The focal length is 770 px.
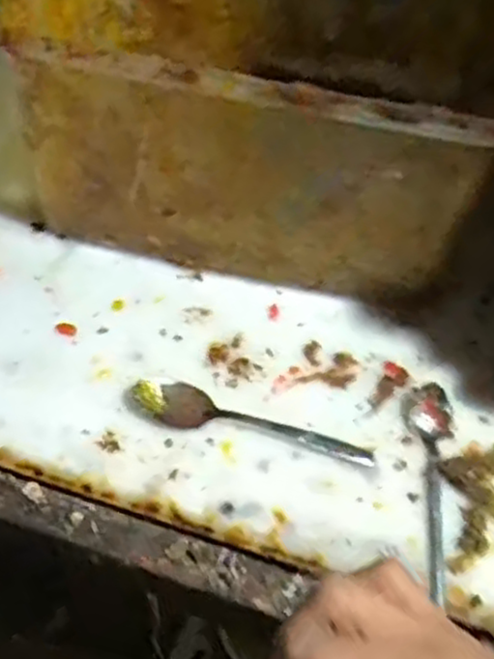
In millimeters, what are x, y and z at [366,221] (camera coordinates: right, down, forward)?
(88, -79, 571)

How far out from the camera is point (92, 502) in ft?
1.692

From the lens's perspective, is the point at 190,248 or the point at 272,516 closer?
the point at 272,516

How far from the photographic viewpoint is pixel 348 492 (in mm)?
527

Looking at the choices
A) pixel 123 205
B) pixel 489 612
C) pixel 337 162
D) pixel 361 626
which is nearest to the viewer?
pixel 361 626

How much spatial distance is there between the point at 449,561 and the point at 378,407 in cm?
12.3

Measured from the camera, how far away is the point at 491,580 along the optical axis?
1.629 ft

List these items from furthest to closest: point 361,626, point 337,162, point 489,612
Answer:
point 337,162 > point 489,612 > point 361,626

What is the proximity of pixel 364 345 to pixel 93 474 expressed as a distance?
0.236 m

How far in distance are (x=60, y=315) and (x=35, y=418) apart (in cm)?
9.7

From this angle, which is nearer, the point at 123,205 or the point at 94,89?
the point at 94,89

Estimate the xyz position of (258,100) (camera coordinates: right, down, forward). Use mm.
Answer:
(7, -145, 494)

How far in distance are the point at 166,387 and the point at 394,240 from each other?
0.659 feet

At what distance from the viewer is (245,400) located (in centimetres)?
56.9

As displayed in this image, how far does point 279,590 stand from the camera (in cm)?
49.4

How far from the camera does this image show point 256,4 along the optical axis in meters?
0.761

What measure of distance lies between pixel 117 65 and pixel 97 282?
0.190 metres

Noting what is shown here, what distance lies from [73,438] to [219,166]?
0.724ft

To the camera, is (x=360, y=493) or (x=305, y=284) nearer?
(x=360, y=493)

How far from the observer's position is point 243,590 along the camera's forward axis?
0.492m

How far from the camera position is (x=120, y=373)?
570mm

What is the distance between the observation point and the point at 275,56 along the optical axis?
79.3 cm

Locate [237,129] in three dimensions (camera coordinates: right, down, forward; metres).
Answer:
(-0.007, -0.137, 0.532)
